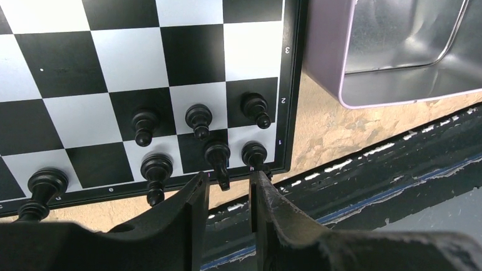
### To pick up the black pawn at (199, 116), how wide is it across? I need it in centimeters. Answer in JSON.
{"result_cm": 1.4}

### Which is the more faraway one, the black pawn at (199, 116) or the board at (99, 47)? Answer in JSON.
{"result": "black pawn"}

